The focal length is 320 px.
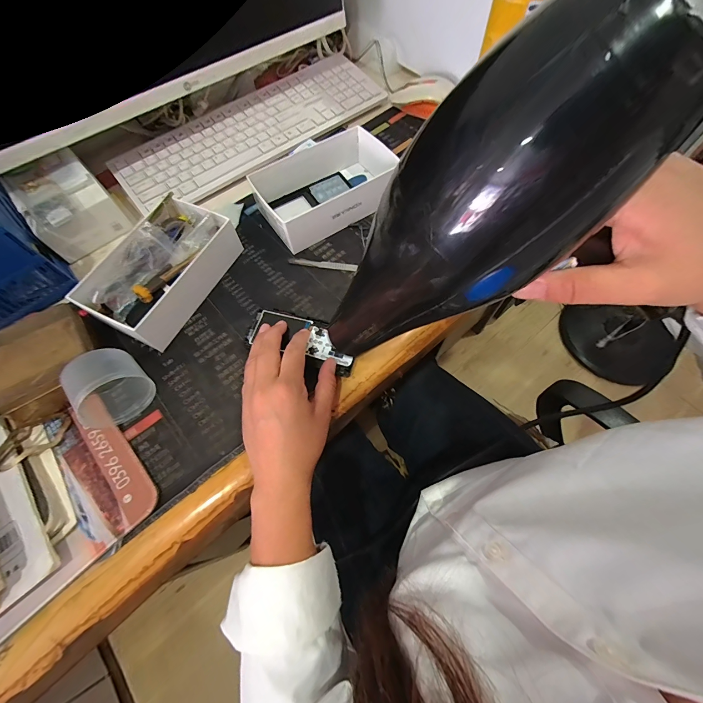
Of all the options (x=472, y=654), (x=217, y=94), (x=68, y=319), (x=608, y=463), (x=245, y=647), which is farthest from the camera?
(x=217, y=94)

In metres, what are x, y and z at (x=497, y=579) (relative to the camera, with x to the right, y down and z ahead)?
(0.092, 0.144, 0.205)

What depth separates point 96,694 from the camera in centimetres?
77.0

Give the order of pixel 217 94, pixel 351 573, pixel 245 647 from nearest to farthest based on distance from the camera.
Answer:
pixel 245 647
pixel 351 573
pixel 217 94

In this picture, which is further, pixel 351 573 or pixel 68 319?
pixel 351 573

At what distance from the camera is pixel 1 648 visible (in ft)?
0.866

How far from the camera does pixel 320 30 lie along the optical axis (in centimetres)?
47.1

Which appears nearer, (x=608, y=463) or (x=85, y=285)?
(x=608, y=463)

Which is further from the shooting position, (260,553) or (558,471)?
(260,553)

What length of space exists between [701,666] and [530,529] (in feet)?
0.276

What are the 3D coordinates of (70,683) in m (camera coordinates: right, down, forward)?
(-0.641, 0.757, 0.741)

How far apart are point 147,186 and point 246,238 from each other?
6.60 inches

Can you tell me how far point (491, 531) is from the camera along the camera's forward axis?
0.227 metres

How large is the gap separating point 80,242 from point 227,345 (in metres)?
0.257

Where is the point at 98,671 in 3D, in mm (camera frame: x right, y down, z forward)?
(-627, 794, 805)

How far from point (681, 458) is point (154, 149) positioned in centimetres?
67.5

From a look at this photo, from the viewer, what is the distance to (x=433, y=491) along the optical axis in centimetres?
36.2

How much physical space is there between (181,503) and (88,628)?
0.115 meters

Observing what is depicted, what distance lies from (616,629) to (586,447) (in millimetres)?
110

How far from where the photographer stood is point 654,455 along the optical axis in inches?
8.10

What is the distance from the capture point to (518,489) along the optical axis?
0.247m

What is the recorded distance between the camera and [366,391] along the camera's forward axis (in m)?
0.358

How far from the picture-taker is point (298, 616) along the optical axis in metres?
0.256
